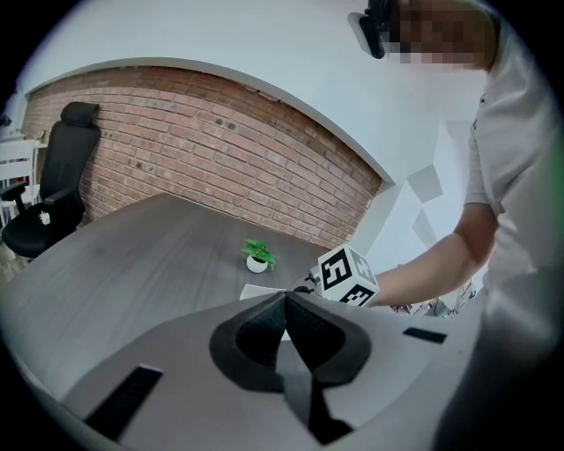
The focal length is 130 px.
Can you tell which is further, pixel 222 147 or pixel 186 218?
pixel 222 147

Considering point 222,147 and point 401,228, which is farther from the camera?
point 401,228

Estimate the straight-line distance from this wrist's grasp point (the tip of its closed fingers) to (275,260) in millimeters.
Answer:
406

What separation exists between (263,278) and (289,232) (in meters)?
0.501

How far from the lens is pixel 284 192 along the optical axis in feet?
2.465

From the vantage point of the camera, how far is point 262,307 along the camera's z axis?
0.077 meters

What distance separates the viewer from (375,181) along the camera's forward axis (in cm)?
86.0

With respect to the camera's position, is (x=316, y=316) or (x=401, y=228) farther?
(x=401, y=228)

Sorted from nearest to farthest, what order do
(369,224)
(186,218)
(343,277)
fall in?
(343,277) < (186,218) < (369,224)

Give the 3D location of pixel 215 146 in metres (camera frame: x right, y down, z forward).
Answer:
(-0.341, -0.405, 0.583)

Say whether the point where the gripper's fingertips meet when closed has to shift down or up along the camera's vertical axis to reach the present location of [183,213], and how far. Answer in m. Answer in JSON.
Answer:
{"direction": "up", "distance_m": 0.104}

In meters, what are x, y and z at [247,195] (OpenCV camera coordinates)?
(-0.192, -0.163, 0.713)

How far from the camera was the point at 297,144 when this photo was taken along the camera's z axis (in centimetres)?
66.5

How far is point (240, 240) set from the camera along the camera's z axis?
52.4cm

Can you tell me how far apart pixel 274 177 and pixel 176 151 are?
0.554m

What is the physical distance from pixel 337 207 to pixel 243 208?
0.616 m

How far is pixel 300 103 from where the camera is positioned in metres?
0.496

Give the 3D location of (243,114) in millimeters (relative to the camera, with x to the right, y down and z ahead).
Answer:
(-196, -572, 551)

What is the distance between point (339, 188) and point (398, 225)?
55.2 cm

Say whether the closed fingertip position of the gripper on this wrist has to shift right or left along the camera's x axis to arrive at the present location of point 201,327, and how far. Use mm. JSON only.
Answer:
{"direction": "left", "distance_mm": 47}

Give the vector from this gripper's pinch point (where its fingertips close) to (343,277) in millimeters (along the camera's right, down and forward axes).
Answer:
(73, 15, 50)

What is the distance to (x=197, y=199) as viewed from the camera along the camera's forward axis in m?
0.656

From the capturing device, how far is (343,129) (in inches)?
21.78

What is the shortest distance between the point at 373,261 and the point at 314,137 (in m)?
0.944

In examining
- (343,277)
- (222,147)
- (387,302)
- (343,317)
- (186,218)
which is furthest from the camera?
(222,147)

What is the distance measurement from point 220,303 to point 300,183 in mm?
695

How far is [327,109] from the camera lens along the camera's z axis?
0.503 metres
